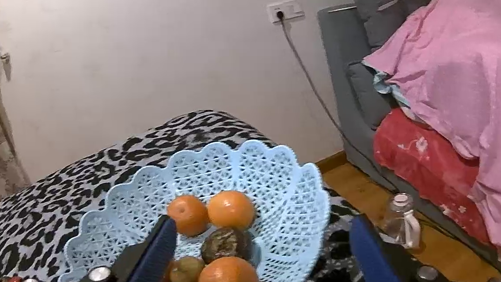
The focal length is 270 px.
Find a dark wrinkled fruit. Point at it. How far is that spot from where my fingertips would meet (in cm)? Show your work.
Where the fingertips would meet: pixel (263, 223), depth ≈ 12.9 cm
Dark wrinkled fruit: pixel (225, 241), depth ≈ 19.2 cm
Ahead = object depth - fingertip depth = 19.2 - 12.9 = 6.3 cm
Right of the fingertips ≈ -2.7 cm
Down from the fingertips ≈ 3.3 cm
Distance = sqrt(ahead^2 + right^2 + down^2) = sqrt(6.3^2 + (-2.7)^2 + 3.3^2) = 7.6 cm
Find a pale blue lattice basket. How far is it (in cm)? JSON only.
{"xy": [287, 192], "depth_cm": 22.1}
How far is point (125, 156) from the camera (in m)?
0.469
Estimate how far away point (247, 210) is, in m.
0.222
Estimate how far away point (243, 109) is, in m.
1.286
